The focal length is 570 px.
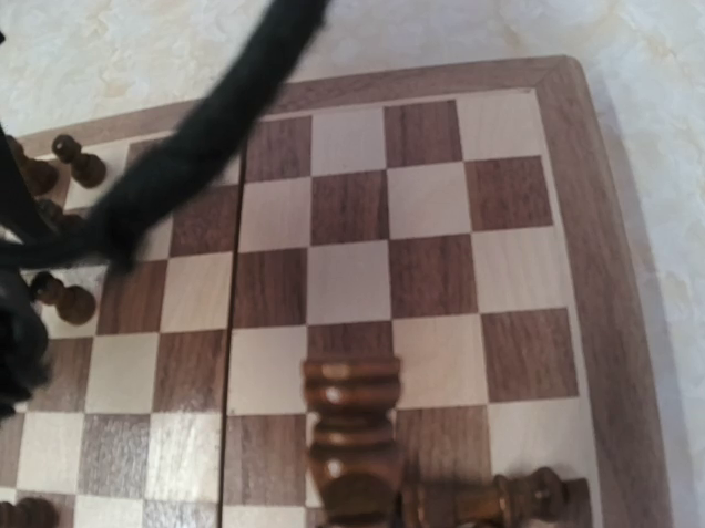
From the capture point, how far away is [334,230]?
0.21m

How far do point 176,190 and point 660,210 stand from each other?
21.5 centimetres

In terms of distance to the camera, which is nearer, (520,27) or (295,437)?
(295,437)

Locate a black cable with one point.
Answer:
[198, 142]

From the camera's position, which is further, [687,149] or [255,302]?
[687,149]

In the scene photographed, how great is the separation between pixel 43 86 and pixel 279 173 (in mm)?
203

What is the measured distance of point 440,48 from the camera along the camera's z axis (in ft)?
0.89

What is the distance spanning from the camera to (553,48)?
25.8cm

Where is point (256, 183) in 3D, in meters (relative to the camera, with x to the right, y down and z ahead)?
(-0.039, -0.033, 0.225)

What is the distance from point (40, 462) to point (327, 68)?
222 millimetres

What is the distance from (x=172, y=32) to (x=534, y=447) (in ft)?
0.96

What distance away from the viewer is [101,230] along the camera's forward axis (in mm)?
61

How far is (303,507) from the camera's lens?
0.565ft

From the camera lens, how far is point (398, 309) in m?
0.19

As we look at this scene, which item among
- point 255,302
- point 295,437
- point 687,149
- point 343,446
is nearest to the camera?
point 343,446

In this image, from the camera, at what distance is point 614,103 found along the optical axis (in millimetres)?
240

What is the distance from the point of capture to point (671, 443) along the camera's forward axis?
181 mm

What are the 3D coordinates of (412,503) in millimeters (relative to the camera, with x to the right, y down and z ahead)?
(17, 68, 153)
